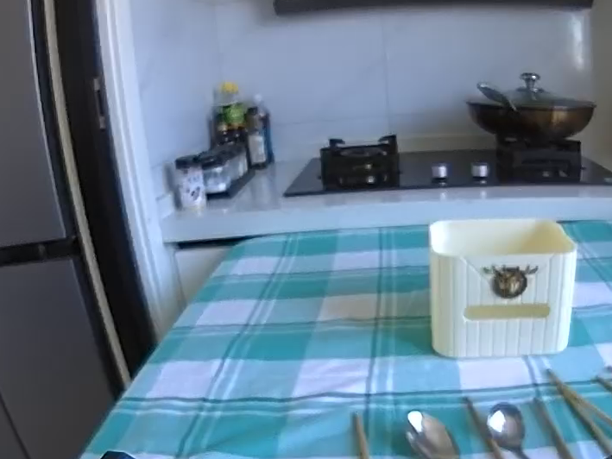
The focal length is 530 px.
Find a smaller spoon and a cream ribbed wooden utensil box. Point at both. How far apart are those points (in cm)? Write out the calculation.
Smaller spoon: at (506, 422), depth ≈ 46.5 cm
Cream ribbed wooden utensil box: at (501, 274), depth ≈ 55.0 cm
Offset across the image ≈ 13.9 cm
Depth offset = 55.0 - 46.5 = 8.5 cm
Total distance = √(offset across the image² + depth offset²) = √(13.9² + 8.5²) = 16.3 cm
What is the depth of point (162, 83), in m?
1.037
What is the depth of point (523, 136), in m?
1.139
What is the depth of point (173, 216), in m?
1.047
